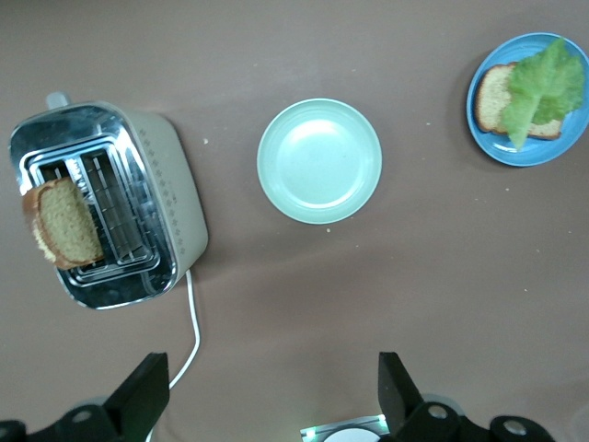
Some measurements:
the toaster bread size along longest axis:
10.2 centimeters
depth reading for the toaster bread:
41.4 centimeters
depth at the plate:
58.0 centimeters
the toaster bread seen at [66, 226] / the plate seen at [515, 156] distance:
66.0 centimeters
